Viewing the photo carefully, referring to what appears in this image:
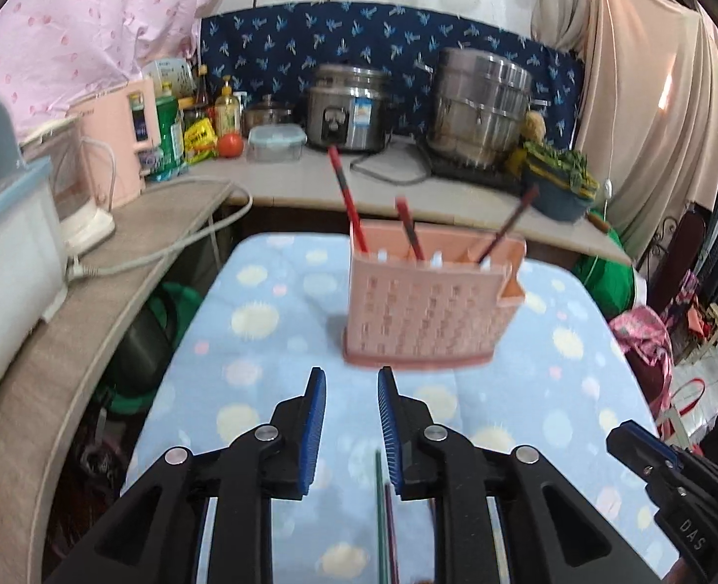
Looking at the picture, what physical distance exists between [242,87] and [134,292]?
0.996 metres

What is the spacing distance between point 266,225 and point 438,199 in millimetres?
383

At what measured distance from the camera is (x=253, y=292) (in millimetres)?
405

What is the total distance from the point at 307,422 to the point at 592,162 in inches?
50.43

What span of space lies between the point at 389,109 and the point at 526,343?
0.732 meters

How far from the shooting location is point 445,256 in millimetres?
309

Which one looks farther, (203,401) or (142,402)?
(142,402)

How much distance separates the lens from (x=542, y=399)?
0.303m

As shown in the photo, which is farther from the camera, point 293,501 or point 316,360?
point 316,360

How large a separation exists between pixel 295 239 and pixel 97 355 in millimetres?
374

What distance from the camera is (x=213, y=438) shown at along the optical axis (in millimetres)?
244

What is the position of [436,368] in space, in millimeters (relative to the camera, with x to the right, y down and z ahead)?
(89, 87, 332)

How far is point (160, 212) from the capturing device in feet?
1.401

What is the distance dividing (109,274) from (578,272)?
1188mm

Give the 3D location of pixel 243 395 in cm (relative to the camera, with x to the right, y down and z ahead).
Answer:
(-12.0, 10.8, 28.6)

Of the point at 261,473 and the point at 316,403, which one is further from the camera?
the point at 316,403

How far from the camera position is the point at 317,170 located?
0.677m

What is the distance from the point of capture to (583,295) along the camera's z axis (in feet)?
1.583

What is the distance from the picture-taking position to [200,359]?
311 millimetres

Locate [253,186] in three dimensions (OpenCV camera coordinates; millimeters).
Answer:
(-221, -225, 586)

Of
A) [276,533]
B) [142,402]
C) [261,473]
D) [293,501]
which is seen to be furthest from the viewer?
[142,402]

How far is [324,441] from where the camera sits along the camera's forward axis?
0.852ft

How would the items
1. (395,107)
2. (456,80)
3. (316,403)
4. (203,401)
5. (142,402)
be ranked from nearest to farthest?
(316,403) < (203,401) < (142,402) < (456,80) < (395,107)
